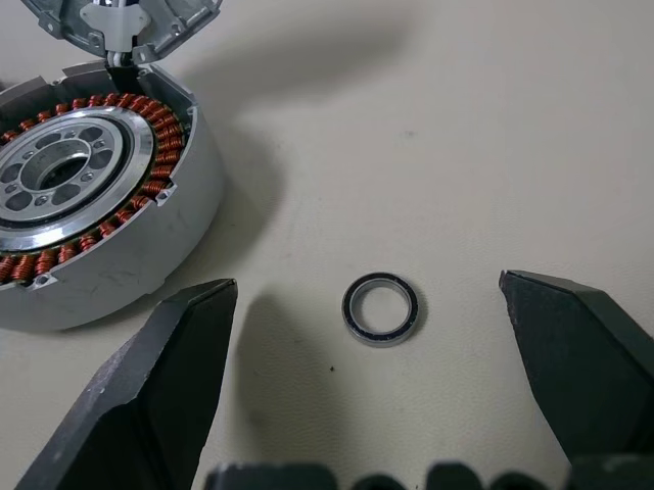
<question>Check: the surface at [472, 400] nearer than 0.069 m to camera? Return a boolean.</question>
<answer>False</answer>
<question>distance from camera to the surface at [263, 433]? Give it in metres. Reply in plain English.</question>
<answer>I'd say 0.10 m.</answer>
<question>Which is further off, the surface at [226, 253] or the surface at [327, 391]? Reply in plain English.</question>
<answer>The surface at [226, 253], it's more distant.</answer>
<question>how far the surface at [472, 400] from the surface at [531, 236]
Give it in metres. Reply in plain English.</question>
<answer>Approximately 0.05 m.</answer>
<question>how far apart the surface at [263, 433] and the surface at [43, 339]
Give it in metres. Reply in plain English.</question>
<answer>approx 0.07 m</answer>
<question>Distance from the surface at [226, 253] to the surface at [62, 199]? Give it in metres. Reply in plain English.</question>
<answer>Best guess: 0.05 m.</answer>
